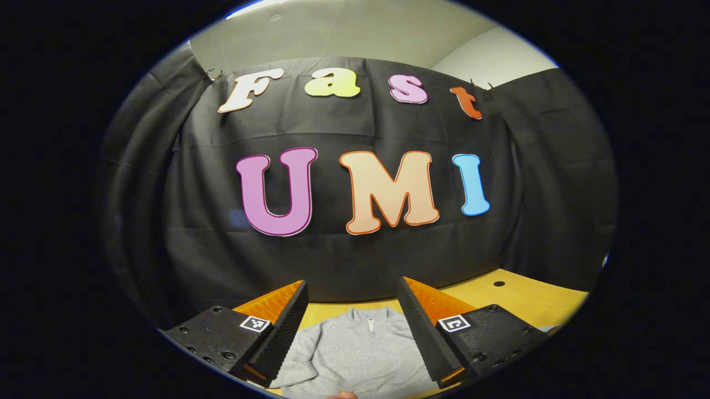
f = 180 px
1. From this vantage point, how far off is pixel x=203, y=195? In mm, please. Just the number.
503
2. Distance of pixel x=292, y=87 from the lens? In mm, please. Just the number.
582
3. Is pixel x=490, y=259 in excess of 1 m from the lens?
No
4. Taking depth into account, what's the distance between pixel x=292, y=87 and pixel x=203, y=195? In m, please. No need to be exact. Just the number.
0.63
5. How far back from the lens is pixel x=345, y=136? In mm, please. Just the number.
608
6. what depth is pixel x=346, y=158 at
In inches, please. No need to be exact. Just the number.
24
